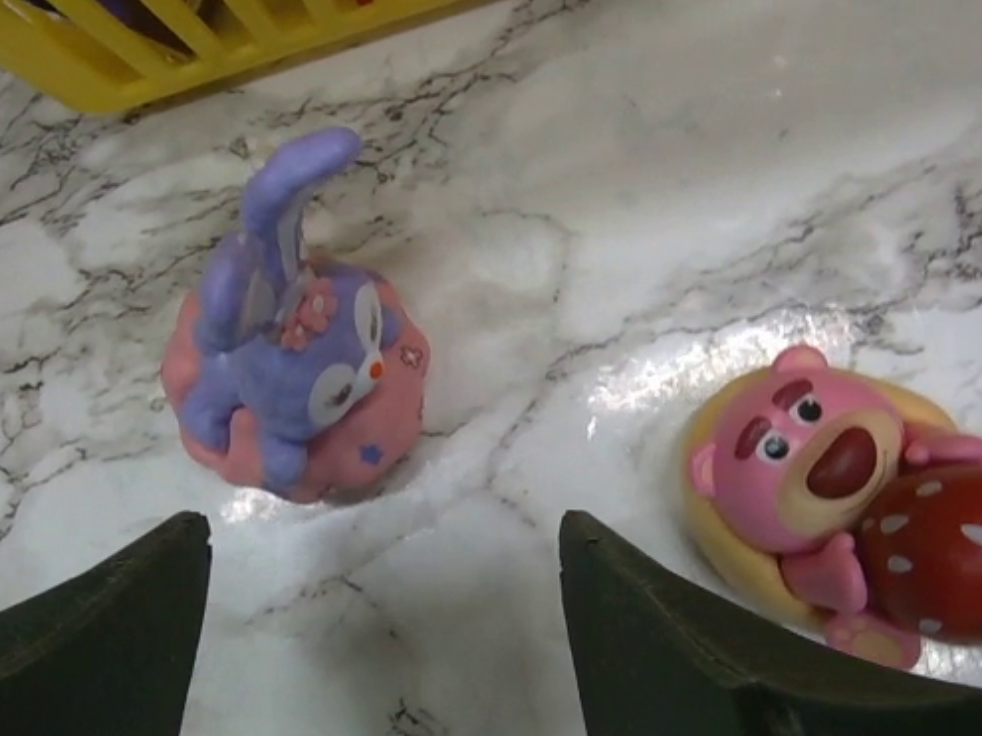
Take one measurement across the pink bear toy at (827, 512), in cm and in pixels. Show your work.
Physical size ≈ 3.9 cm
Opposite edges: (788, 585), (889, 399)
Apparent size = sqrt((889 - 788)^2 + (585 - 399)^2) = 212 px
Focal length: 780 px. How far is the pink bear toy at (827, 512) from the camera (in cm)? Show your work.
Depth = focal length * physical size / apparent size = 780 * 3.9 / 212 = 14.3 cm
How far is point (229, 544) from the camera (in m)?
0.19
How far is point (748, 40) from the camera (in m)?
0.18
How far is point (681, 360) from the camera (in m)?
0.18
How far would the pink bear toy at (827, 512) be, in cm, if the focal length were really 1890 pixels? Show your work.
Depth = focal length * physical size / apparent size = 1890 * 3.9 / 212 = 34.8 cm
